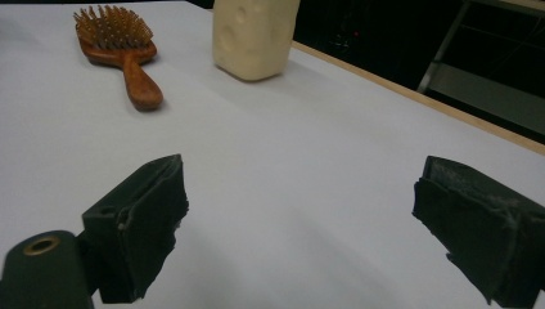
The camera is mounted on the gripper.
Query: Please tell me the depth of the point at (111, 140) as seen from the camera. Roughly is fine.
Result: 0.23 metres, roughly.
Query: Determine whether the point at (360, 117) is positioned at a distance of less than 0.5 metres from the camera. True or false?
Result: True.
Query: What's the range from the camera to the point at (401, 68)? Roughly is fine.
Result: Depth: 1.60 metres.
Query: What distance is there between the point at (401, 68) and the point at (72, 90)? Roughly is fine.
Result: The distance is about 1.68 metres.
